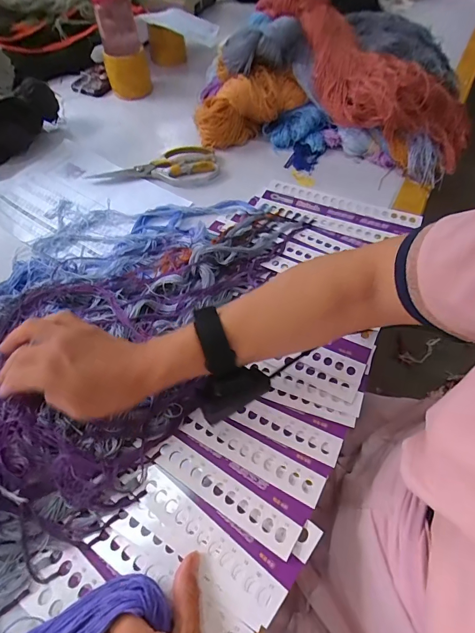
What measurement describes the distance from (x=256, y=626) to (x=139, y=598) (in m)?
0.10

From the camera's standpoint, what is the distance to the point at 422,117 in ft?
2.03

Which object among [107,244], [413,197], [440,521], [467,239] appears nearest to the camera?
[440,521]

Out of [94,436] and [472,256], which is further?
[94,436]

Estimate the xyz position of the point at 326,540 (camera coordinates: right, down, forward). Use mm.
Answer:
(98, 248, 410)

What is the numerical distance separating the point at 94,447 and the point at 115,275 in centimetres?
22.7

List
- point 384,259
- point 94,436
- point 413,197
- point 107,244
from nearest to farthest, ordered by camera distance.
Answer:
point 384,259
point 94,436
point 107,244
point 413,197

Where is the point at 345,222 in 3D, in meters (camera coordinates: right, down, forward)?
(0.164, -0.142, 0.562)

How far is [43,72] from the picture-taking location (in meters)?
0.87

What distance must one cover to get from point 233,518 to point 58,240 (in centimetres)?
44.0

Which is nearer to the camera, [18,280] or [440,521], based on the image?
[440,521]

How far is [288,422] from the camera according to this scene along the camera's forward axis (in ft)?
1.27

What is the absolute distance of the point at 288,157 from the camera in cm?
67.6

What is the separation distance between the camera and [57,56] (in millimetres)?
856

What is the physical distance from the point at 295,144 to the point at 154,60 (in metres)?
0.51

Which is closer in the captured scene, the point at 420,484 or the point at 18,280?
the point at 420,484

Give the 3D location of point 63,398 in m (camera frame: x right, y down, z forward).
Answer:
(-0.150, 0.071, 0.322)

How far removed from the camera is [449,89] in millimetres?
638

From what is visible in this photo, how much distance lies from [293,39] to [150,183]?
359 millimetres

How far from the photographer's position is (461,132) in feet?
2.08

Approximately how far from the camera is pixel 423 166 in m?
0.61

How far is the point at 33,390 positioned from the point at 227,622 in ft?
0.81

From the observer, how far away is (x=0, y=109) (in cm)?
65.9
